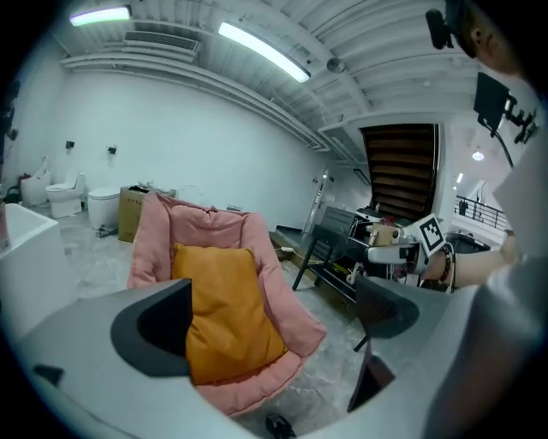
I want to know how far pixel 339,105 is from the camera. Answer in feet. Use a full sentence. The picture puts pixel 339,105 at a depth of 5 feet.
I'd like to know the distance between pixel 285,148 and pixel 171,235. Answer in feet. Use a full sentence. distance from pixel 285,148 to pixel 171,235 is roughly 9 feet
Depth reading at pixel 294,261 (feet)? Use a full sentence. The distance between the lens and pixel 294,261 is 7 feet.
